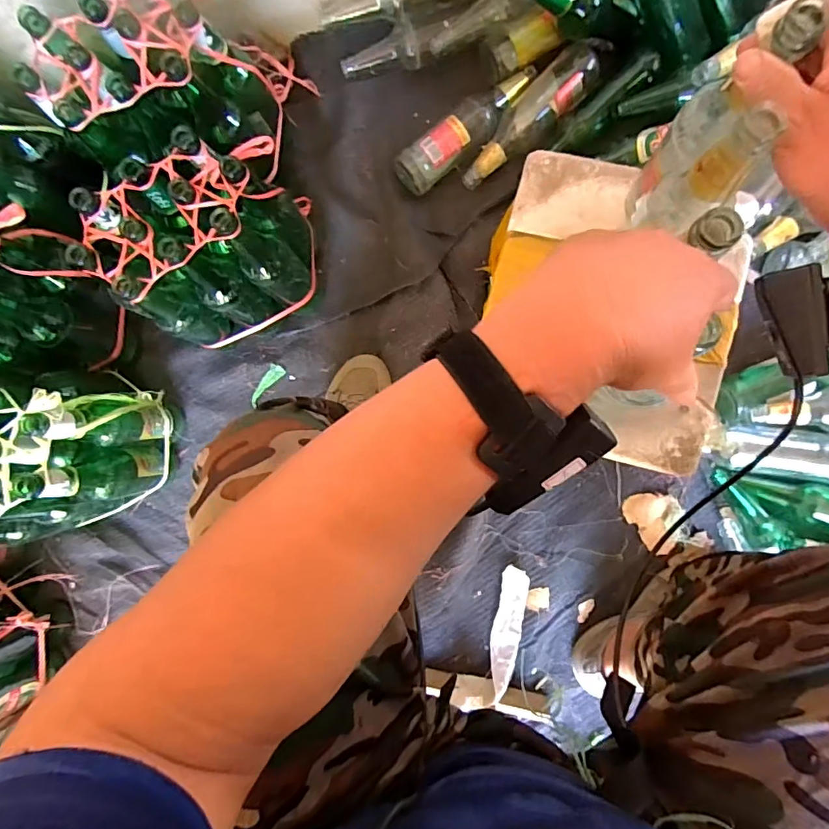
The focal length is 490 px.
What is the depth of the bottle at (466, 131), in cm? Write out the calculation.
Edge pixels: (401, 182), (535, 70)
Actual size ~ 27.1 cm
Size in pixels = sqrt((535 - 401)**2 + (182 - 70)**2) = 175 px
Distance from the camera = focal length * actual size / size in pixels = 490 * 27.1 / 175 = 75.9 cm
